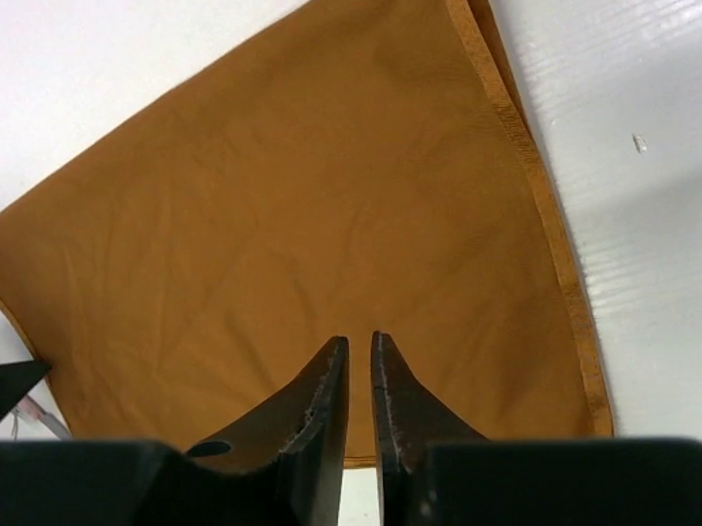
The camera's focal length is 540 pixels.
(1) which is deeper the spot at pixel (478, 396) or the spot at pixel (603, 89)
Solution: The spot at pixel (478, 396)
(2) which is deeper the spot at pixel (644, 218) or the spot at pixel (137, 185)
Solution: The spot at pixel (137, 185)
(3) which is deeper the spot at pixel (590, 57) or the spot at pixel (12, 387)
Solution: The spot at pixel (12, 387)
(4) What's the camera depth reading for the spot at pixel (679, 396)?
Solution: 209mm
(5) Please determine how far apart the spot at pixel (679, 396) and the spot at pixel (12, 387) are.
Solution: 478mm
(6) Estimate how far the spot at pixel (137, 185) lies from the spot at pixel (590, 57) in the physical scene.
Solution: 275mm
